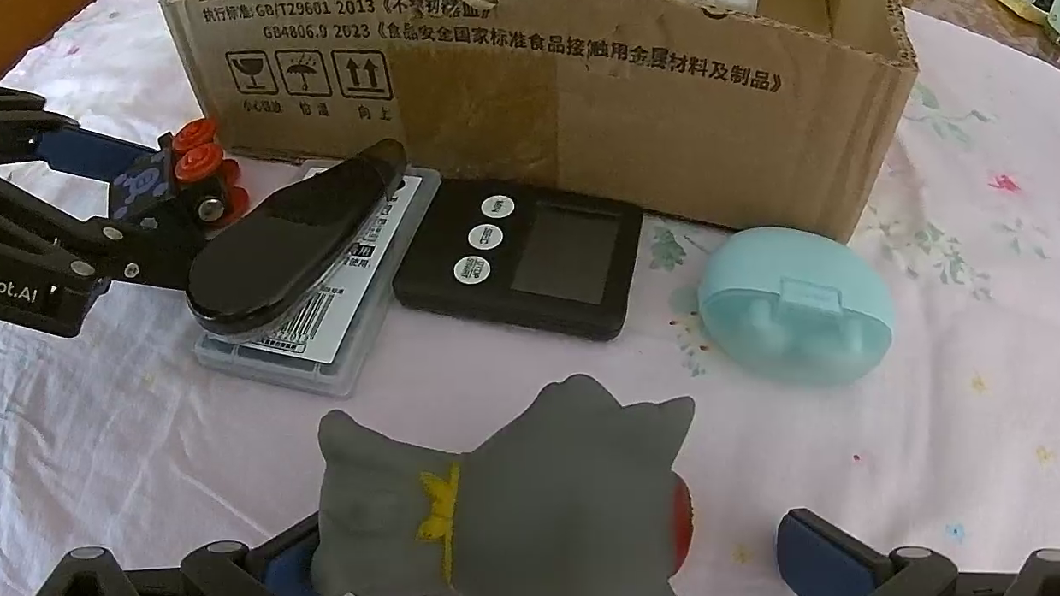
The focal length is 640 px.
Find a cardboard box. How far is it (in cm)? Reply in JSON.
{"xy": [340, 30], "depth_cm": 16.9}
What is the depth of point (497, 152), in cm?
19.8
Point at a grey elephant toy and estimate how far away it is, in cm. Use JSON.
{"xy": [559, 528], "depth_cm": 10.7}
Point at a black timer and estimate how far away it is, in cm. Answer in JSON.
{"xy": [511, 254], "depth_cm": 18.8}
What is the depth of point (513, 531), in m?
0.11
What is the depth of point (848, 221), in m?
0.18
